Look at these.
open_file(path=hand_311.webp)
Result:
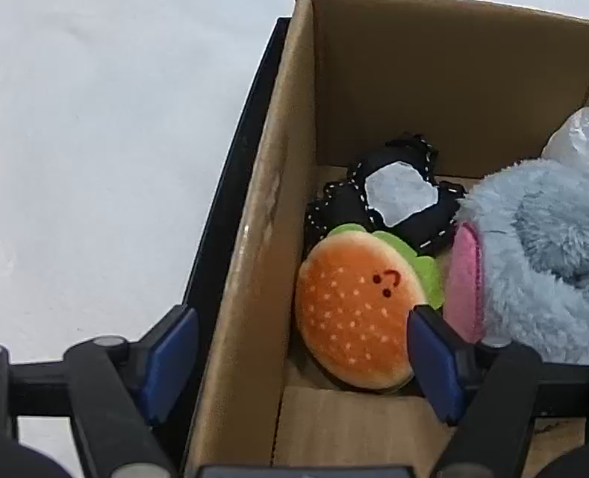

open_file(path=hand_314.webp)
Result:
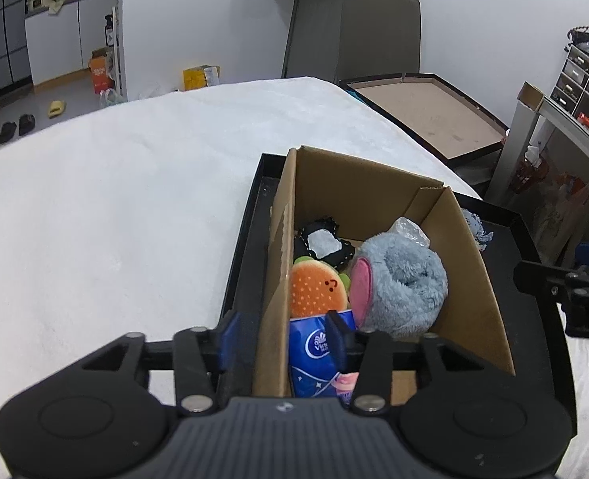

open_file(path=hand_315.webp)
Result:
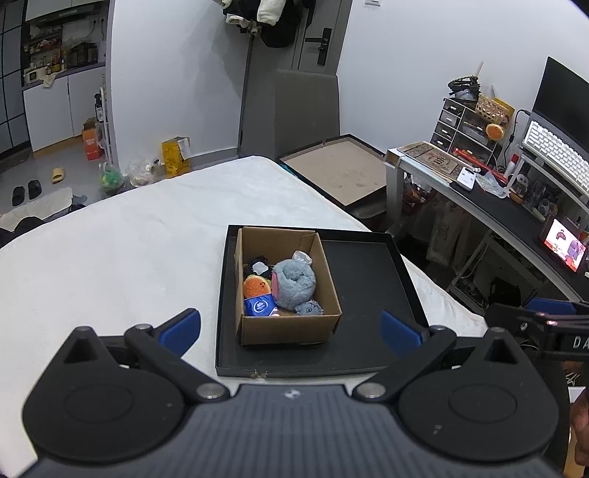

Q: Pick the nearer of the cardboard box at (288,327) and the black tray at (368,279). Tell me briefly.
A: The cardboard box, it seems.
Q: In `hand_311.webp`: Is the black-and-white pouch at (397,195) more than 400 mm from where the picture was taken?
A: Nope.
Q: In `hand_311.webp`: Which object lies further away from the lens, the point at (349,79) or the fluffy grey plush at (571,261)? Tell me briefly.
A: The point at (349,79) is the farther one.
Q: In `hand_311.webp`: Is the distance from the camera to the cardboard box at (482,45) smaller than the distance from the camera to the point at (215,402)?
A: Nope.
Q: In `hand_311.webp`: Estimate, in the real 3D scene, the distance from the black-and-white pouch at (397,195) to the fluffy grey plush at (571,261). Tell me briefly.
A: It's about 84 mm.
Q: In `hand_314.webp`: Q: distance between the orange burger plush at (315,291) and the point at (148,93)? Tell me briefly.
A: roughly 1470 mm
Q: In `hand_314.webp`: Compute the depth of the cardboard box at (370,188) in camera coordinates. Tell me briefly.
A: Somewhere near 263 mm.
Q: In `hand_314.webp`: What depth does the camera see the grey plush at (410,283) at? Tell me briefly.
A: It's roughly 215 mm from the lens.
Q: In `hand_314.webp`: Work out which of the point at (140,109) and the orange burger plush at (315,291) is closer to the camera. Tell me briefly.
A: The orange burger plush at (315,291), I think.
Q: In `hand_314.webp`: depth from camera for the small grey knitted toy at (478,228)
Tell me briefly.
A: Close to 352 mm.
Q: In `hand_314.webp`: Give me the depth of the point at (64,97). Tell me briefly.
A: 1433 mm from the camera.
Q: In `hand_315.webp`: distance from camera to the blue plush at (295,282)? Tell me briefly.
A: Looks like 478 mm.
